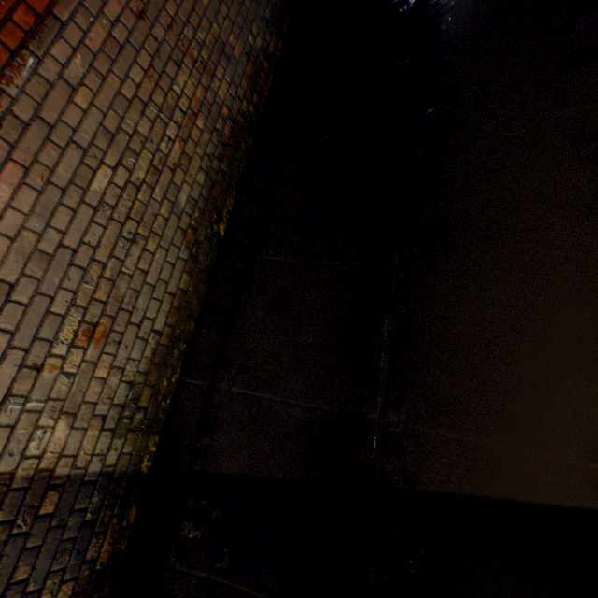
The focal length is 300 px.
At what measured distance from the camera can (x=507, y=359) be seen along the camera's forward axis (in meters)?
1.93

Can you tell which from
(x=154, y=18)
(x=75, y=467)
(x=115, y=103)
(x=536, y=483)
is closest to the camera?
(x=536, y=483)

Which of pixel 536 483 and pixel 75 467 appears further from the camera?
pixel 75 467

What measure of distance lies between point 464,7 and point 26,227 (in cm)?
470

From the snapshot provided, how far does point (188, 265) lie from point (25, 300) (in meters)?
1.10

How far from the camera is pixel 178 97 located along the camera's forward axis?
8.17 ft

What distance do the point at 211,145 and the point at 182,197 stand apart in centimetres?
65

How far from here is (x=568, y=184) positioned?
6.97ft

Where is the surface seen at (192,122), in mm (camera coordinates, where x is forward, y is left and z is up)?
(2604, 923, 1534)

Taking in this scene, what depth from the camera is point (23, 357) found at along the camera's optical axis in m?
1.65

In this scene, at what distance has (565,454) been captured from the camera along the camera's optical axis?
1.64 m

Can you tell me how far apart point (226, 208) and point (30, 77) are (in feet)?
4.99

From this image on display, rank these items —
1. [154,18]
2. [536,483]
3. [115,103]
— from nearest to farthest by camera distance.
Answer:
1. [536,483]
2. [115,103]
3. [154,18]

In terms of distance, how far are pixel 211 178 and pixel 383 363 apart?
2.21 metres

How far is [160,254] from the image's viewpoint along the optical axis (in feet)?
7.66

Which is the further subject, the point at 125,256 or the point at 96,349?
the point at 125,256

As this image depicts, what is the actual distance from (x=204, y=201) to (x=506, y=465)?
9.63 feet

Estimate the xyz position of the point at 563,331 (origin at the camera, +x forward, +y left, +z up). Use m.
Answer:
(1.84, -1.63, -0.20)

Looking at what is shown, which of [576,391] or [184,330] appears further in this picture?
[184,330]

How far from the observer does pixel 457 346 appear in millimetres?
2115

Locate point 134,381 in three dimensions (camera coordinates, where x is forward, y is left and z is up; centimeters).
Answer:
(215, 119, -60)

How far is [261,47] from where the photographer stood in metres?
3.39

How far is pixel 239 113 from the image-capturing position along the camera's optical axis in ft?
10.1
